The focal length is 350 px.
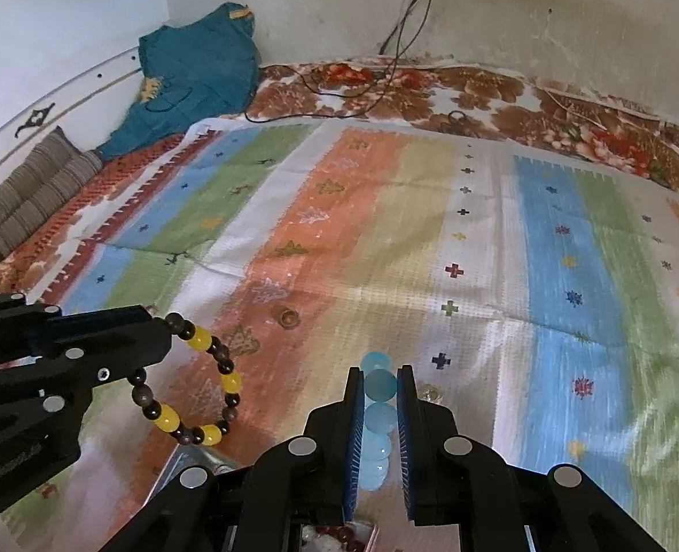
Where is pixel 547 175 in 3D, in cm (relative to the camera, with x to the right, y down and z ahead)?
(34.5, -17.6, 50.5)

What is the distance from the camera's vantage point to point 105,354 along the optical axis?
0.103 metres

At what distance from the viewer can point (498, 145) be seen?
22.88 inches

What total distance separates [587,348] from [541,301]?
0.071 m

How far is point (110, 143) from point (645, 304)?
1132 millimetres

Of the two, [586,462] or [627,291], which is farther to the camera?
[627,291]

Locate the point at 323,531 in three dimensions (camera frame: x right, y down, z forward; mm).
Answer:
(-17, 177, 200)

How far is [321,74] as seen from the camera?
852mm

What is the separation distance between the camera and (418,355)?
0.302m

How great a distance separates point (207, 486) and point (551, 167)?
2.155 feet

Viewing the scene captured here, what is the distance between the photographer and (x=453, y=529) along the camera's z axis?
0.189m

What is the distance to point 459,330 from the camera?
312 mm

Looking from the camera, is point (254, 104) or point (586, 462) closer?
point (586, 462)

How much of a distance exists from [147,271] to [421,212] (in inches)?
14.45

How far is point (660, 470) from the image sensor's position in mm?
176

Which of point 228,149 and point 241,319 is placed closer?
point 241,319

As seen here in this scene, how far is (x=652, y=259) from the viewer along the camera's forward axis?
13.93 inches

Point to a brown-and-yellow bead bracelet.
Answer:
(203, 379)
